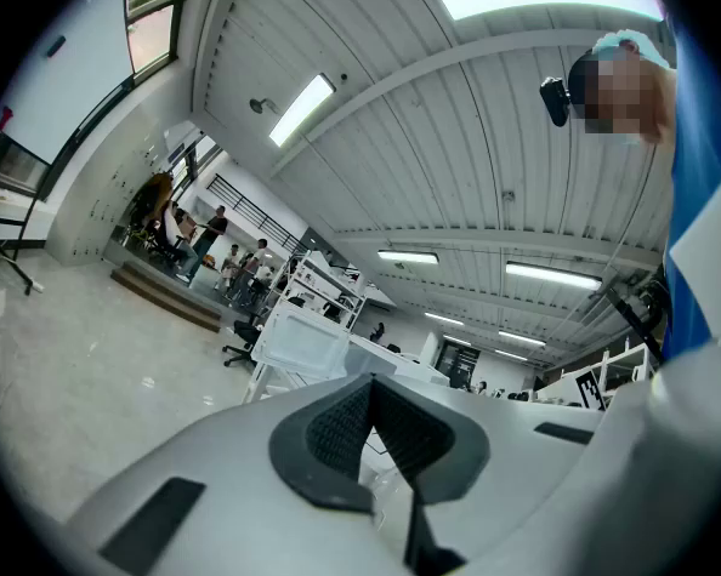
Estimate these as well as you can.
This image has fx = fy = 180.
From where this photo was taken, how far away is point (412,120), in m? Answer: 1.27 metres.
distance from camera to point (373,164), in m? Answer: 1.98 metres.
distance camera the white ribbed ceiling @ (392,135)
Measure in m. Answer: 1.51 metres.
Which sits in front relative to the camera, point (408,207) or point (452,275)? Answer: Point (408,207).
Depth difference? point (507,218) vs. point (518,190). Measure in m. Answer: 0.35 metres.
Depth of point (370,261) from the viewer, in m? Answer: 4.44 metres.
